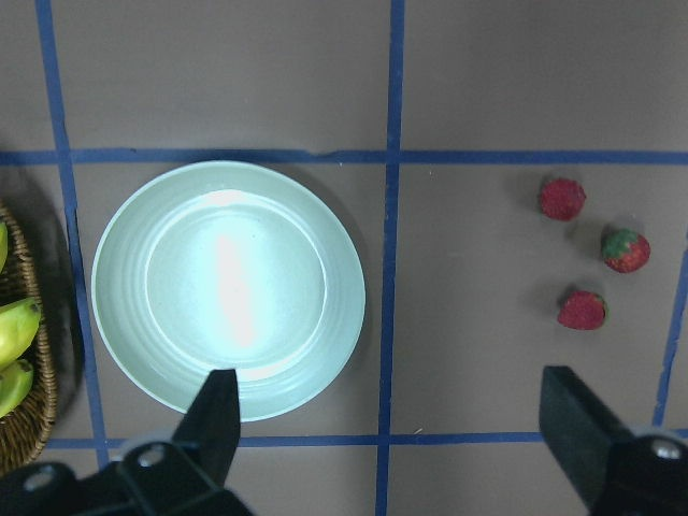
Question: Suppose you trimmed away the right half of the picture. Would most of the plate at [226, 268] remain?
A) no
B) yes
Answer: B

Question: Suppose the strawberry at [625, 247] gets nudged to the left in the picture; would it end up more centred?
A) no
B) yes
Answer: B

